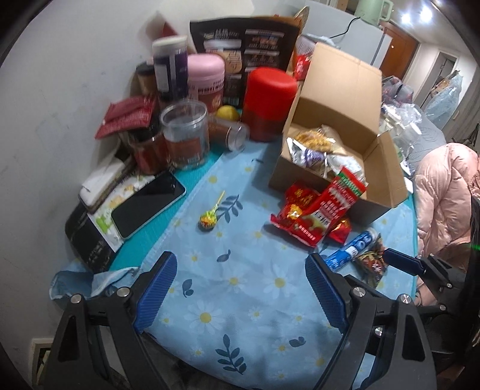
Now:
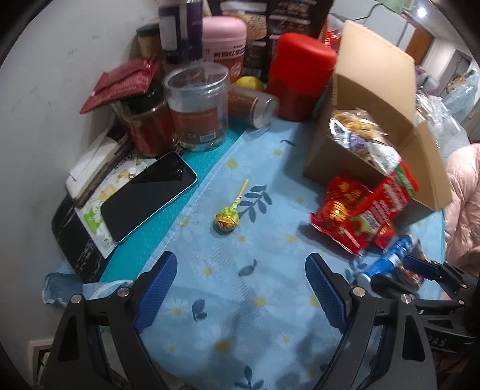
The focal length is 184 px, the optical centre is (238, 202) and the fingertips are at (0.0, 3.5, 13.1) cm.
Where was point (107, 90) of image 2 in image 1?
[116, 121]
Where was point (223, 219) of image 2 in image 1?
[204, 219]
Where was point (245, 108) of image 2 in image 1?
[222, 135]
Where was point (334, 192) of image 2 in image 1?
[291, 197]
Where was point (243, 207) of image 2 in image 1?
[220, 211]
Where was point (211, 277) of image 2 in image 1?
[197, 263]
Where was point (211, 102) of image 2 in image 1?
[195, 133]
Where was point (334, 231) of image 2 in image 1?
[291, 227]
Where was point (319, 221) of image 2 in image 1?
[278, 220]
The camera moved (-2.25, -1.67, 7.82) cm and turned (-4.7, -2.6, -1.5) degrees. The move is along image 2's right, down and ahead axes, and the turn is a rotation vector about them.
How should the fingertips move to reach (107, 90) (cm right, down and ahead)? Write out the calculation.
Same point in image 1: (116, 121)
Lens distortion: too large to triangulate
Estimated depth ≈ 16.6 cm
Right of the camera ≈ -17.8 cm
Down from the camera ≈ -15.2 cm
Offset = (right, down, depth) - fingertips = (-17.8, -15.2, 16.6) - (0.0, 3.5, 13.1) = (-17.8, -18.7, 3.5) cm
Would closing now pinch that exact spot? no
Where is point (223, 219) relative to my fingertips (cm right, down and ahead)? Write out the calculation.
Same point in image 1: (204, 219)
Lens distortion: small
Without the rotation = (204, 219) rotated by (4.7, 2.6, 1.5) degrees = (212, 203)
Shift in y = 203 - 219 = -16 px
Pixels from centre = 203 - 202 = 1 px
Depth = (focal length × move down - pixels from centre × move ahead) / shift = (184 × (-1.67) - 1 × 7.82) / (-16) = (-307.28 - 7.82) / (-16) = -315.1 / (-16) = 19.7 cm
Right of the camera = (x - centre x) × depth / focal length = (223 - 238) × 19.7 / 184 = -1.6 cm
Down from the camera = (y - centre y) × depth / focal length = (219 - 202) × 19.7 / 184 = 1.8 cm
Offset = (right, down, depth) - fingertips = (-1.6, 1.8, 19.7) - (0.0, 3.5, 13.1) = (-1.6, -1.7, 6.6) cm
Would closing now pinch that exact spot? no
